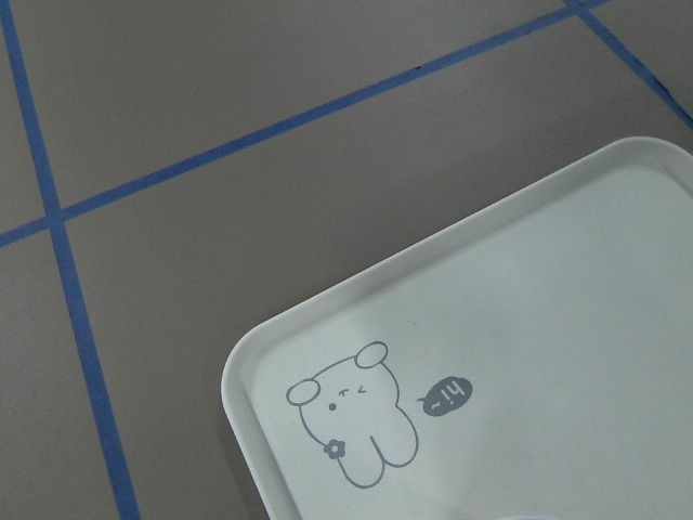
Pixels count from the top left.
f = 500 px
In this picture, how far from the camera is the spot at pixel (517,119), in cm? Approx. 33.5 cm
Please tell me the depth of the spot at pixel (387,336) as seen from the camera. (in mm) Approx. 277 mm
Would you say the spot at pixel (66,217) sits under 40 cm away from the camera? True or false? True
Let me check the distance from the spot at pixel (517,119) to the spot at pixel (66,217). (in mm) Approx. 301 mm
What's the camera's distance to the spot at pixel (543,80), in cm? Approx. 34.7 cm
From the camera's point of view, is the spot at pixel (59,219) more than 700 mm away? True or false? False
